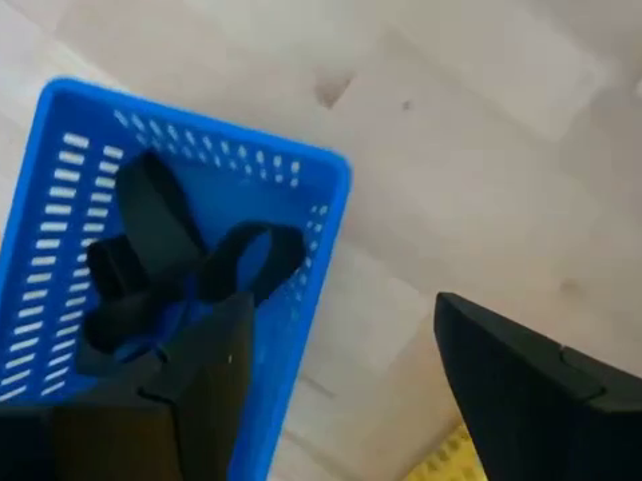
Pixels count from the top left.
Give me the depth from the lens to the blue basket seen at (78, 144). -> It's about 17.0 centimetres away.
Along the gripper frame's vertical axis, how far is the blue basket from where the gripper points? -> 3.1 centimetres up relative to the gripper axis.
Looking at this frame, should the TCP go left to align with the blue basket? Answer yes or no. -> yes
